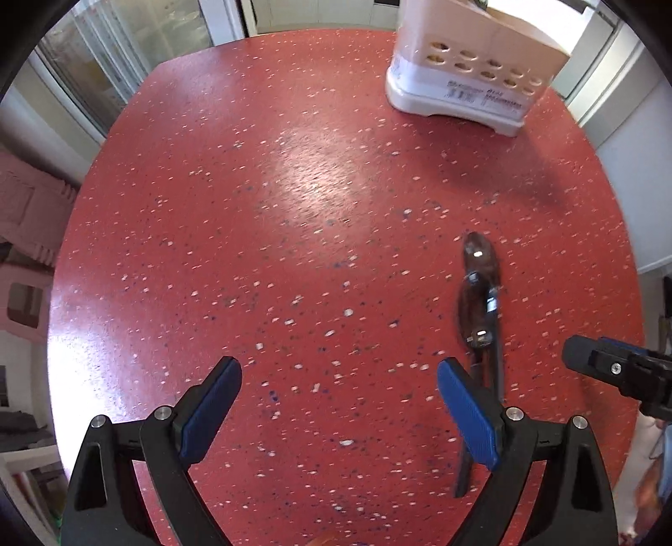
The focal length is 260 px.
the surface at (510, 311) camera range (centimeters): 19.1
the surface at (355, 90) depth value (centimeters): 25.9
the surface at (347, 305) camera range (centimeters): 19.6
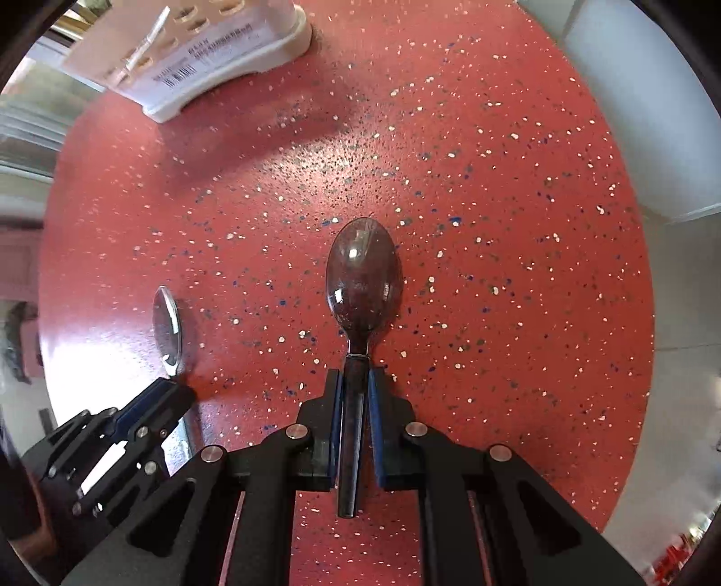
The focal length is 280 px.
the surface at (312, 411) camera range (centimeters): 8.7
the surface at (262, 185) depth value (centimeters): 12.2
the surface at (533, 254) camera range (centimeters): 9.7
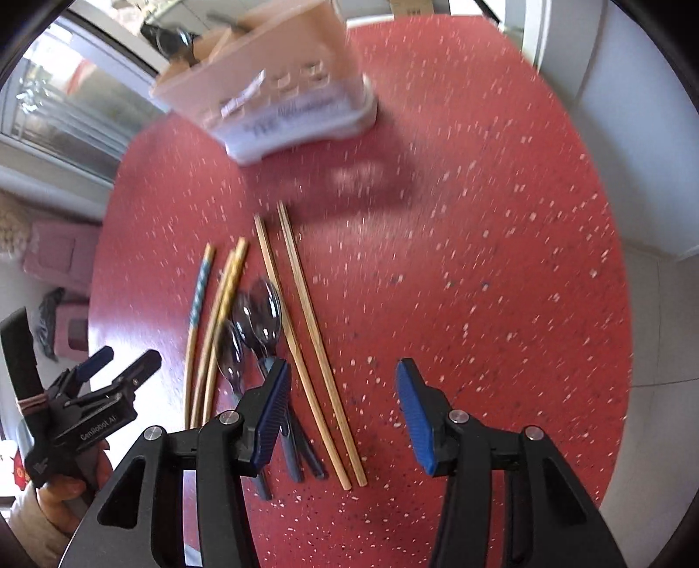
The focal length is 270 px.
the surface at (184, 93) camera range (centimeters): 13.0
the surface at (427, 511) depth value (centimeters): 15.3
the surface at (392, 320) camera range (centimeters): 18.1
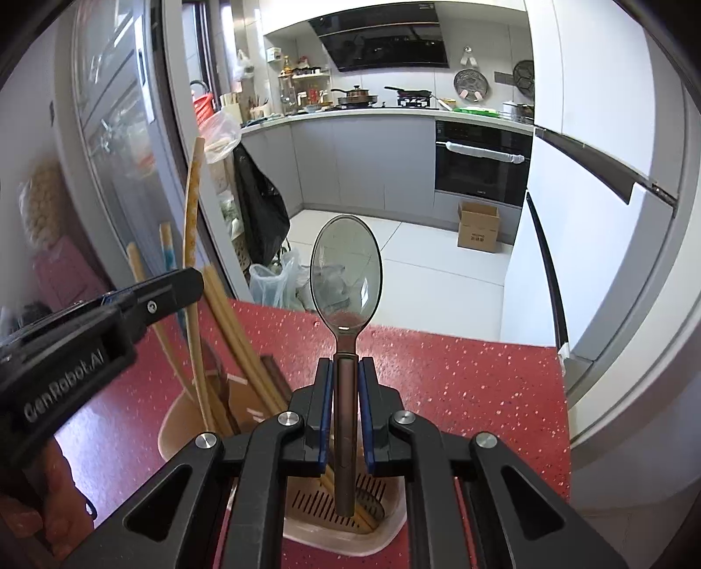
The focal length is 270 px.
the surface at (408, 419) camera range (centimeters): 7.7
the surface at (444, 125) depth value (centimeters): 123.1
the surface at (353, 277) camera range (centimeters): 11.9
